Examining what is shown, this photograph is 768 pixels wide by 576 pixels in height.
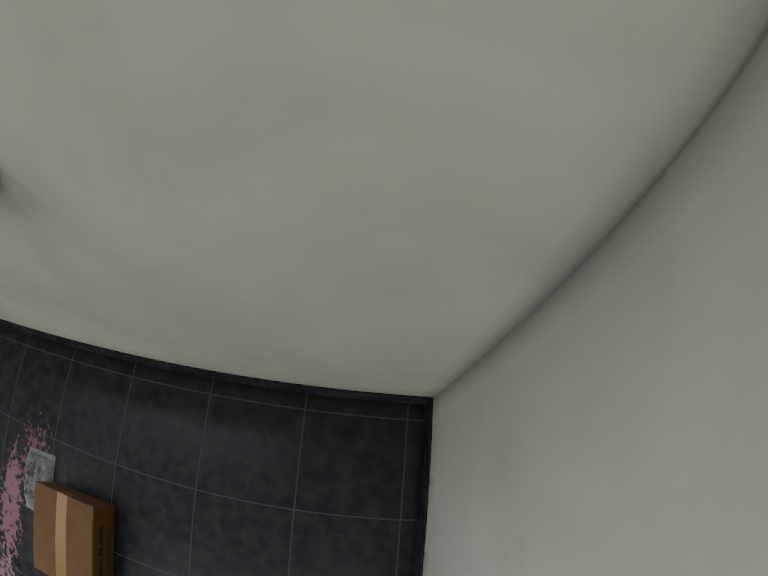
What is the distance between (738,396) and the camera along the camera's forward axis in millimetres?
129

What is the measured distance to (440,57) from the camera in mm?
167

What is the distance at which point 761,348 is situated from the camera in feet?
0.388

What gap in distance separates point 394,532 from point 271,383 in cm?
53.0

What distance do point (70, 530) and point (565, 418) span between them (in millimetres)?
1243

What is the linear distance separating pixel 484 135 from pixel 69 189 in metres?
0.381

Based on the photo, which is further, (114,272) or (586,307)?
(114,272)

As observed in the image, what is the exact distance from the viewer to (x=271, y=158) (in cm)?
24.2

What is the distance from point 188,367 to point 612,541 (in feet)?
3.342

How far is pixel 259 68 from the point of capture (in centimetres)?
17.6

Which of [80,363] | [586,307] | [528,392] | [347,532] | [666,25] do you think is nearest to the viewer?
[666,25]

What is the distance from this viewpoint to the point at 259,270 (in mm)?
392

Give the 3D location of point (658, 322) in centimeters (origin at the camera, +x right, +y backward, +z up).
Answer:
(19.3, -21.0, -2.4)

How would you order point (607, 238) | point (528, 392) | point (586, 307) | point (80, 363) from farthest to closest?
point (80, 363)
point (528, 392)
point (586, 307)
point (607, 238)

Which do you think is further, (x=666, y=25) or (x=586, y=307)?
(x=586, y=307)

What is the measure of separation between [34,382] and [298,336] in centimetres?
120.4

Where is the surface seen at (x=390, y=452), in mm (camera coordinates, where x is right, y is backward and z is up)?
(18, -955, -455)

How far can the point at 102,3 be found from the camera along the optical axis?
120 millimetres

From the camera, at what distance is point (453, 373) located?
71.8 cm

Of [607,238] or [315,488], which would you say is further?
[315,488]

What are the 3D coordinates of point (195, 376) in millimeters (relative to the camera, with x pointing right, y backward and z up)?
(-568, -994, -266)

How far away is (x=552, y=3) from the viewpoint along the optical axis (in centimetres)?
12.8

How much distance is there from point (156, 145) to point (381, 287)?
268 mm
